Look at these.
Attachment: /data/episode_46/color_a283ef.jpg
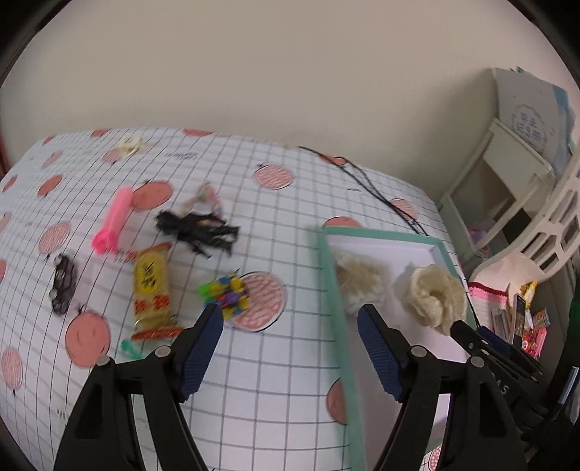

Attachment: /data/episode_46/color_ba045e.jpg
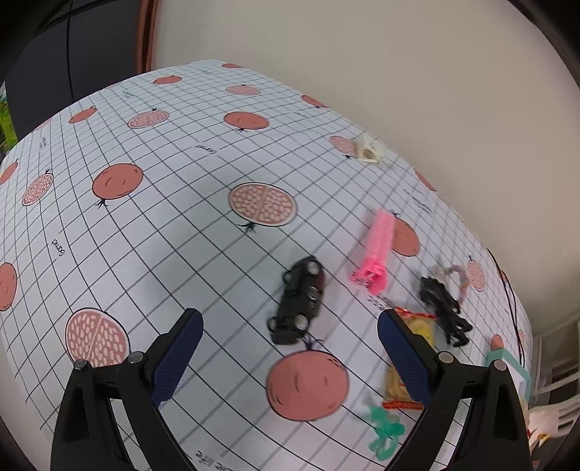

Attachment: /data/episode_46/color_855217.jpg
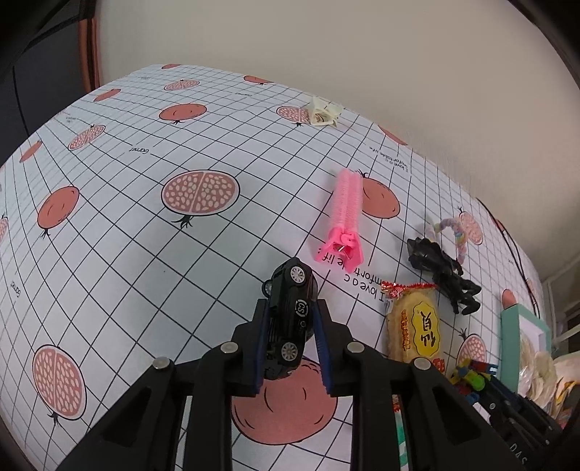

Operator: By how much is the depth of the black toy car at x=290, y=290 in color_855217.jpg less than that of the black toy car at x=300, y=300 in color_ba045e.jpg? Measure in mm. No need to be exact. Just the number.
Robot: 38
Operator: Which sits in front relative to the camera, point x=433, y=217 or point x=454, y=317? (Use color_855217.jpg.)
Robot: point x=454, y=317
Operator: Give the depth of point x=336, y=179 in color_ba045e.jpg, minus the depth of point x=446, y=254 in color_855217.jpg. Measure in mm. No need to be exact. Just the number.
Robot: 111
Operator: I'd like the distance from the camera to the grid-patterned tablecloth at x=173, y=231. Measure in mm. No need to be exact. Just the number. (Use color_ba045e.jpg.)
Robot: 187
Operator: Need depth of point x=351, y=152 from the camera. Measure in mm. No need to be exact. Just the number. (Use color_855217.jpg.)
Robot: 271
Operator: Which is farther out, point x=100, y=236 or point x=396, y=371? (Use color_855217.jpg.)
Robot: point x=100, y=236
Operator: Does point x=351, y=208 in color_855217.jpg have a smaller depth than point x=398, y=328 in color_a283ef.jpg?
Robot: Yes
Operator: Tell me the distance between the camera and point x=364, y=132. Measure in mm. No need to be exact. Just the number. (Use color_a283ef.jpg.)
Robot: 432
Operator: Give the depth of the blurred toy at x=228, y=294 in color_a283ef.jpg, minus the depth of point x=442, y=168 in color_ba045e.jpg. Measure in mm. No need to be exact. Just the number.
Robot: -188
